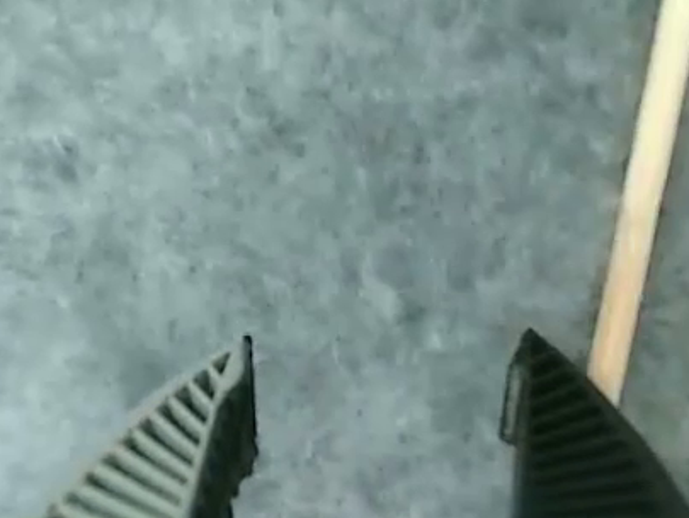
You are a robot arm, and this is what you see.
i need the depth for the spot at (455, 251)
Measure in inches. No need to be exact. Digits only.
6

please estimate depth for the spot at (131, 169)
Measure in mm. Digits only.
143

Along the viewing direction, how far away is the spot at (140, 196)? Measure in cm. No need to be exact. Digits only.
14

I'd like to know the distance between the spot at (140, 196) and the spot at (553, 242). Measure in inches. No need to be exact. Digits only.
3

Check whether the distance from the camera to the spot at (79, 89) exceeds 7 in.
no

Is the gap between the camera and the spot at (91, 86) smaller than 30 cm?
yes

